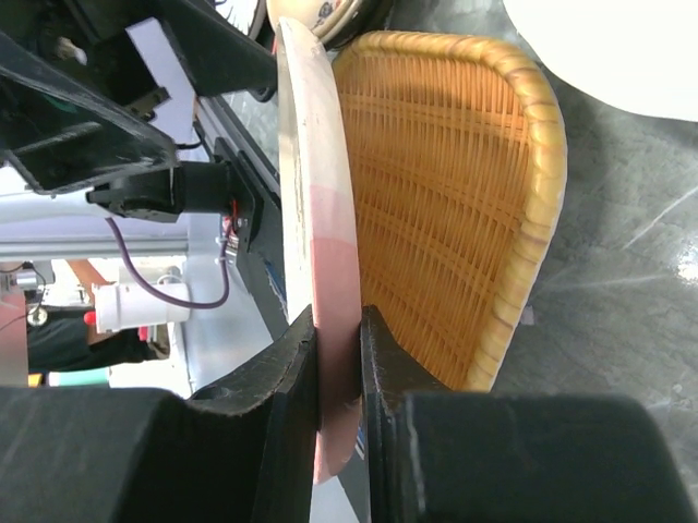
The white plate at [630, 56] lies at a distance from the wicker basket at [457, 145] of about 9.1cm.
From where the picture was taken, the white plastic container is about 76.0cm away.
